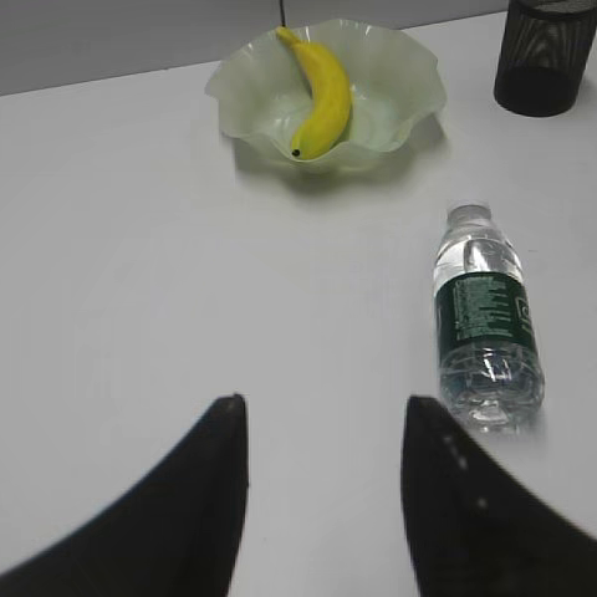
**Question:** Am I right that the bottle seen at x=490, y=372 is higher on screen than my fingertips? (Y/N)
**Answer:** Y

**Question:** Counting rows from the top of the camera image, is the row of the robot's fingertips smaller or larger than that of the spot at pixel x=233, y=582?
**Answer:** smaller

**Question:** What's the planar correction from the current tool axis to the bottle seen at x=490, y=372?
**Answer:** right: 98 millimeters and down: 100 millimeters

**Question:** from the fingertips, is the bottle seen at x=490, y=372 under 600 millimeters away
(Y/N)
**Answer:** Y

